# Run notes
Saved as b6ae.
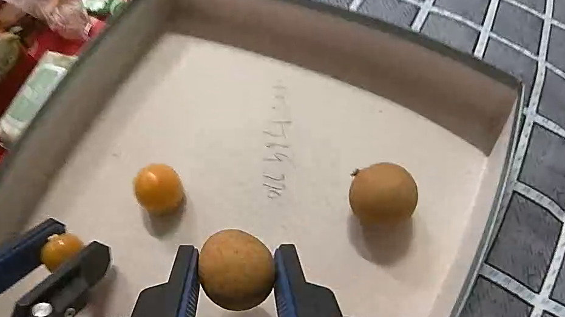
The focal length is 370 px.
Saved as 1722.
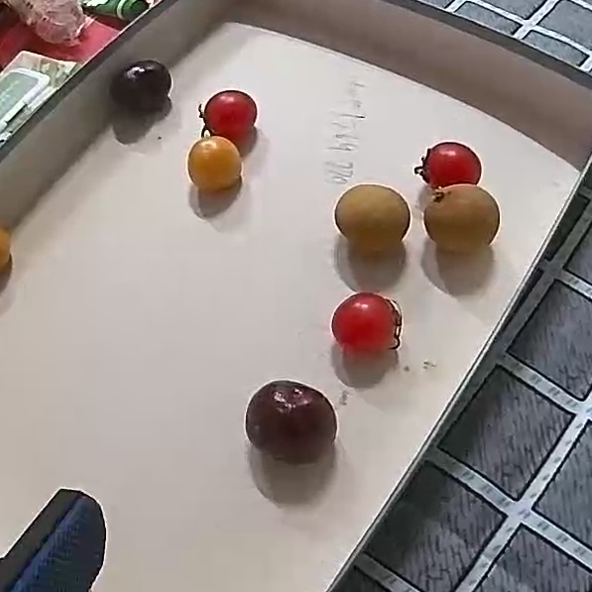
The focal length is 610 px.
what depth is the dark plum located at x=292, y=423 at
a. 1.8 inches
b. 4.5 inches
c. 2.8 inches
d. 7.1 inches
d.

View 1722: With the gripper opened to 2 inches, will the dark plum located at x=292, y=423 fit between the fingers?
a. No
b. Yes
b.

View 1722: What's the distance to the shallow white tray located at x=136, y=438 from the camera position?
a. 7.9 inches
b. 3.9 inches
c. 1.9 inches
a.

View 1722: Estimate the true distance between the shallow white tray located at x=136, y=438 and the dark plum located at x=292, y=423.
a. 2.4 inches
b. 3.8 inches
a.

